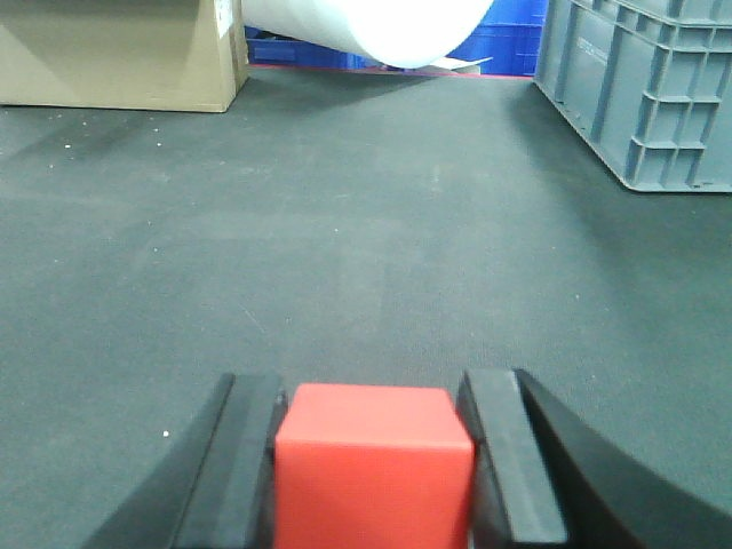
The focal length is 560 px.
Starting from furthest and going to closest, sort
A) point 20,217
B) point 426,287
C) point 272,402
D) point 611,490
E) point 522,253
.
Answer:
point 20,217
point 522,253
point 426,287
point 272,402
point 611,490

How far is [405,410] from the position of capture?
0.102m

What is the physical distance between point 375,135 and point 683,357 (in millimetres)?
610

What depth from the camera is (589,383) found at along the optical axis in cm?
48.4

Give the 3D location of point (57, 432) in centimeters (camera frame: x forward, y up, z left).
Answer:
(43.7, -13.7, 23.6)

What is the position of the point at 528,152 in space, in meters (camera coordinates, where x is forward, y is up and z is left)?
(0.912, 0.163, -0.260)

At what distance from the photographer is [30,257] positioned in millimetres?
648

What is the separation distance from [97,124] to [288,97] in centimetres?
35.5

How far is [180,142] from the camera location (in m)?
0.939

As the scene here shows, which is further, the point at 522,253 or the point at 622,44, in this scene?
the point at 622,44

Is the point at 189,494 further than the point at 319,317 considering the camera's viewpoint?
No

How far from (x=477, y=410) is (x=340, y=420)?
0.023 meters

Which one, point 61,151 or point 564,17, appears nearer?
point 61,151

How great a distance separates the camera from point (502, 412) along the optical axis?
0.094 m

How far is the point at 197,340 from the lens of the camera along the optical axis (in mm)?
528

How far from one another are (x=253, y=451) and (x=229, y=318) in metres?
0.488

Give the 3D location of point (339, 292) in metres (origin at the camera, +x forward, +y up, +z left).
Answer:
(0.593, -0.040, 0.029)

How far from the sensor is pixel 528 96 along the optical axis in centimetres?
114.0

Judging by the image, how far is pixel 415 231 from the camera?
0.702m

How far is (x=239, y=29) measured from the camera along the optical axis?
1.175 meters

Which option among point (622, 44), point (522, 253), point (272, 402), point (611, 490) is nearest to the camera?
point (611, 490)

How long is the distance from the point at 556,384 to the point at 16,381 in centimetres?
45.6

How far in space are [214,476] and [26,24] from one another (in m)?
1.157
